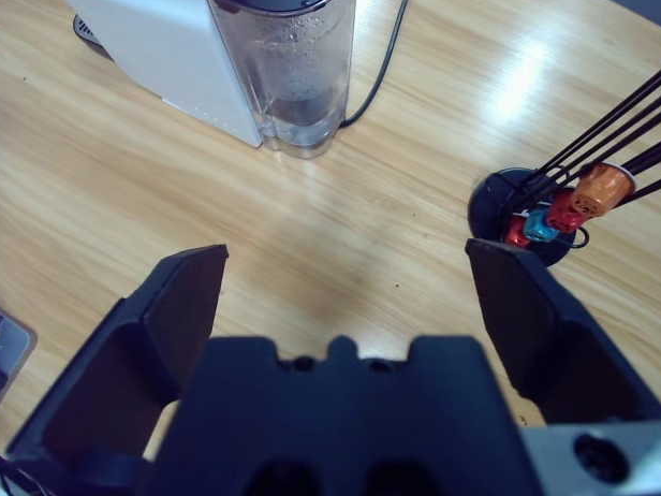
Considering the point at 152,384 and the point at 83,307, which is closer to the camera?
the point at 152,384

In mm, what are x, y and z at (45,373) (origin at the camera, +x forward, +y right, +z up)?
(298, -268, -118)

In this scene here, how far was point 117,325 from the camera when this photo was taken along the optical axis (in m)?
0.069

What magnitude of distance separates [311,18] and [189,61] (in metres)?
0.121

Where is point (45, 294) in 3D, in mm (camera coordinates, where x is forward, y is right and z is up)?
(317, -280, -46)

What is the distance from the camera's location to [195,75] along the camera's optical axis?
10.85 inches

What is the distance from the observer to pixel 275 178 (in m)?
0.346

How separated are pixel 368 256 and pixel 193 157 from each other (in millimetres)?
216

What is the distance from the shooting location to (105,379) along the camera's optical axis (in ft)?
0.211

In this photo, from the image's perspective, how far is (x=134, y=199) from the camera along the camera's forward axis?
34.1 cm

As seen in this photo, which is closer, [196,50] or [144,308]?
[144,308]

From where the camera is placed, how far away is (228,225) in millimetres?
333

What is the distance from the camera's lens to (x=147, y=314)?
0.073 m

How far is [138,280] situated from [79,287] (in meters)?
0.058

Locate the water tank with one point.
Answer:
[295,64]

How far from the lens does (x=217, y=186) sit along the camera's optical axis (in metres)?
0.344

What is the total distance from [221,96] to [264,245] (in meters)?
0.138

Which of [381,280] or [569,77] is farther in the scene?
[569,77]
